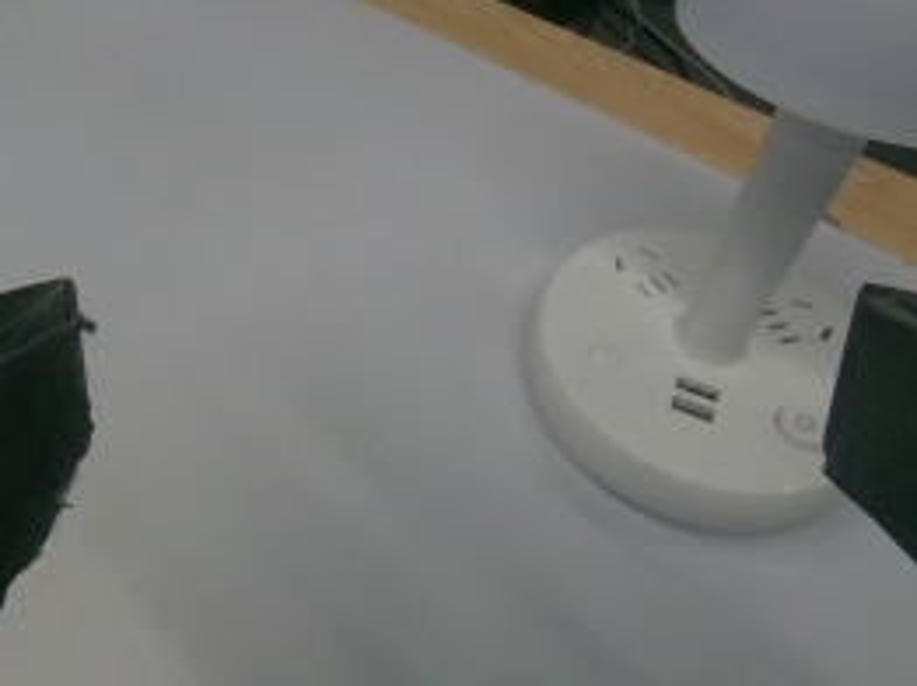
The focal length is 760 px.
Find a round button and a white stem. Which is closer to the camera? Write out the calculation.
Round button: pixel (796, 421), depth ≈ 23.7 cm
White stem: pixel (806, 152), depth ≈ 19.7 cm
Depths: 19.7 < 23.7
Answer: white stem
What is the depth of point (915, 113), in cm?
15.5
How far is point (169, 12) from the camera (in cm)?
46.7
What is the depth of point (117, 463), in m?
0.254
